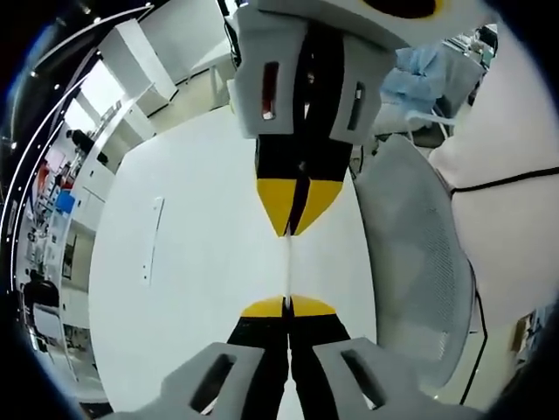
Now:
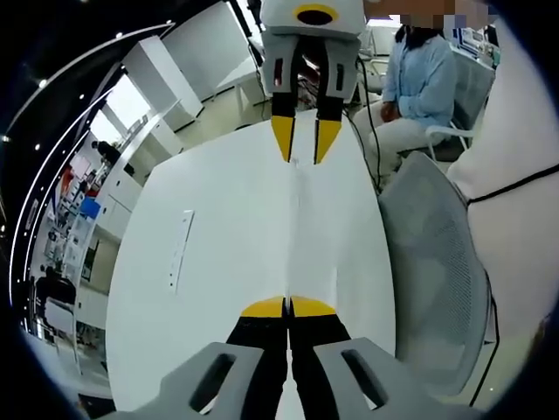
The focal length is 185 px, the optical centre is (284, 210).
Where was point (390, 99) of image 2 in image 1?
hidden
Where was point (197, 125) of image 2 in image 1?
[171, 109]
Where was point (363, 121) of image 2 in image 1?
hidden
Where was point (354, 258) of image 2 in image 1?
[329, 243]
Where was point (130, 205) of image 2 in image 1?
[103, 195]
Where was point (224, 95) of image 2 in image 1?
[199, 78]
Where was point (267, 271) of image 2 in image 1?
[240, 258]
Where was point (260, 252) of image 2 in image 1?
[232, 238]
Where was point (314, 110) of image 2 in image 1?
hidden
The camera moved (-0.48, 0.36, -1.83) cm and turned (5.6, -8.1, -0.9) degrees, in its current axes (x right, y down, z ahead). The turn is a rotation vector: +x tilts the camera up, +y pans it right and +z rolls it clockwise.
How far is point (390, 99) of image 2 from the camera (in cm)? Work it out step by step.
In image 1: hidden, so can't triangulate
Depth ≈ 77.0 cm
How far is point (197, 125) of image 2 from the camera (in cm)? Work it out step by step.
In image 1: (171, 109)
Lens distortion: too large to triangulate
Depth ≈ 316.9 cm
